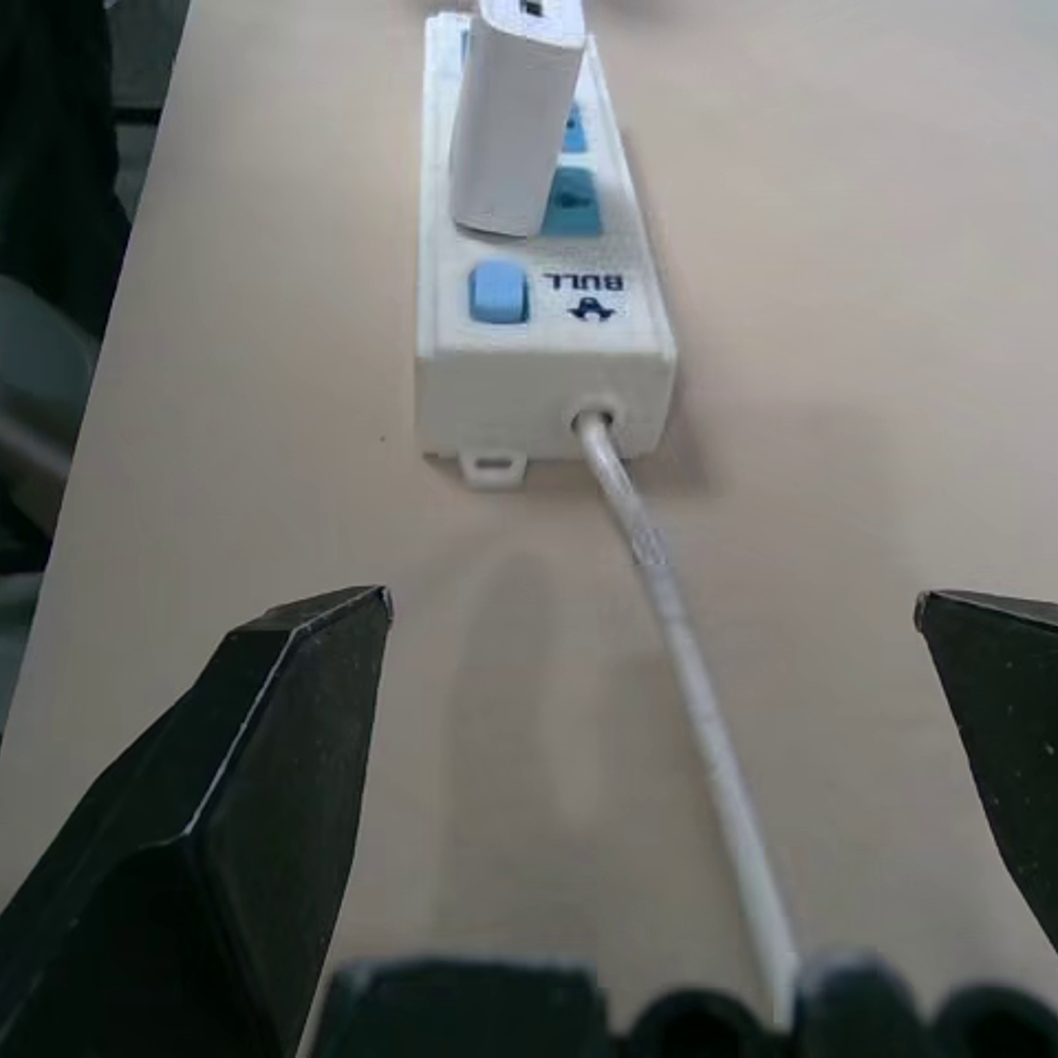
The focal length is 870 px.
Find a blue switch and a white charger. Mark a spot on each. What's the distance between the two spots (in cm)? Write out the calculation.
Blue switch: pixel (497, 281), depth ~ 18.0 cm
White charger: pixel (525, 42), depth ~ 16.3 cm
Offset across the image ~ 4.1 cm
Depth offset = 18.0 - 16.3 = 1.7 cm
Total distance = sqrt(offset across the image**2 + depth offset**2) = sqrt(4.1**2 + 1.7**2) = 4.4 cm
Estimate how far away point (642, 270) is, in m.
0.19
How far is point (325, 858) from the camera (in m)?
0.08
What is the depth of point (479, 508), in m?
0.20
